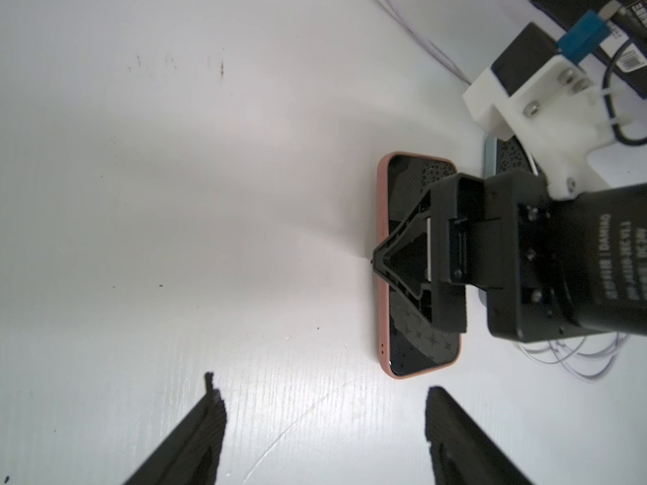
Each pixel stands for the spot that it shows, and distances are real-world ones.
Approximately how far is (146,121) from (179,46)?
52 millimetres

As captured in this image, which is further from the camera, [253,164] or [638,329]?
[253,164]

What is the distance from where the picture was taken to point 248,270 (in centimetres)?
19.4

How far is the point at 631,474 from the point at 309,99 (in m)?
0.454

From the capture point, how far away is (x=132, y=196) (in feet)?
0.583

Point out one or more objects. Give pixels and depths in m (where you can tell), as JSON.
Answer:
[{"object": "white charging cable", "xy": [584, 359]}, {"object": "pink case", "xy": [416, 349], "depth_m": 0.213}]

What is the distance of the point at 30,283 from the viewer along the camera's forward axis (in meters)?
0.163

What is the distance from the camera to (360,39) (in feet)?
0.738

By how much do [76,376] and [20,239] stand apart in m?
0.077

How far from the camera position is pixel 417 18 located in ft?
0.782

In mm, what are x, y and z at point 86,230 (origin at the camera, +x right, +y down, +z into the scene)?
(-136, -7, 171)

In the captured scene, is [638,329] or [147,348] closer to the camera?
[638,329]

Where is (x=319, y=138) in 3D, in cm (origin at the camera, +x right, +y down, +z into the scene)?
(-0.3, -7.1, 21.2)

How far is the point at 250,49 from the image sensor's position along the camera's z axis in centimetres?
20.1

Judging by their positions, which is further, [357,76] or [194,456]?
[357,76]

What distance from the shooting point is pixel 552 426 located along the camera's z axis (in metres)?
0.263

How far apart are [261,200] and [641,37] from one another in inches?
14.55

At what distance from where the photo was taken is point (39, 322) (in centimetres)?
16.4
